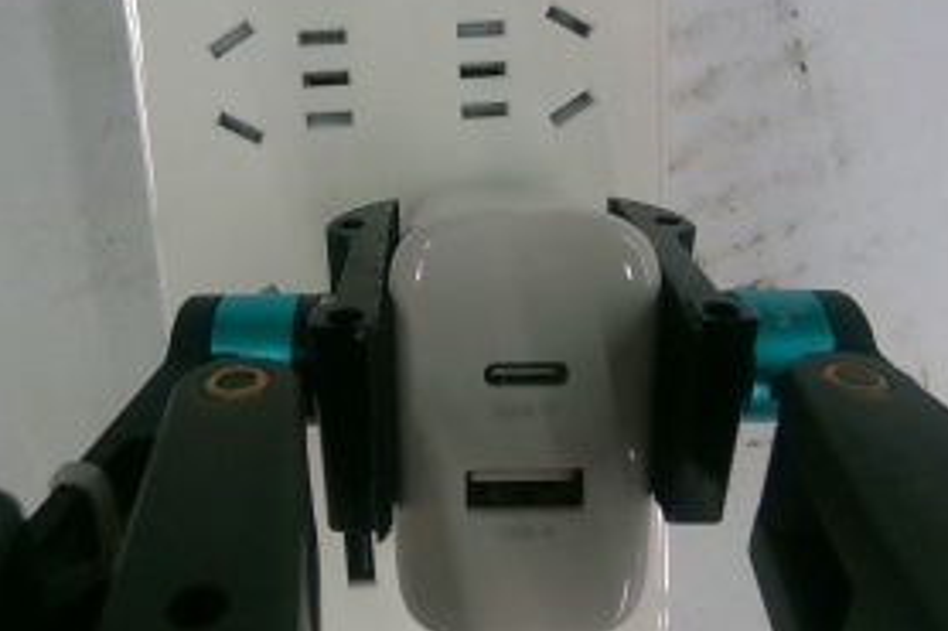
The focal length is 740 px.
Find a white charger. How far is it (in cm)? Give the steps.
Pixel: (526, 274)
Endpoints: (400, 417), (649, 417)
Apparent size = 649 - 400 = 249 px
True size ≈ 3.2 cm
Distance from the camera = focal length × true size / apparent size = 740 × 3.2 / 249 = 9.5 cm
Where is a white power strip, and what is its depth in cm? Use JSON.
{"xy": [397, 46], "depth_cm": 11.7}
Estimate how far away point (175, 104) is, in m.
0.118
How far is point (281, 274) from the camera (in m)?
0.123
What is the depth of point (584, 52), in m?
0.118
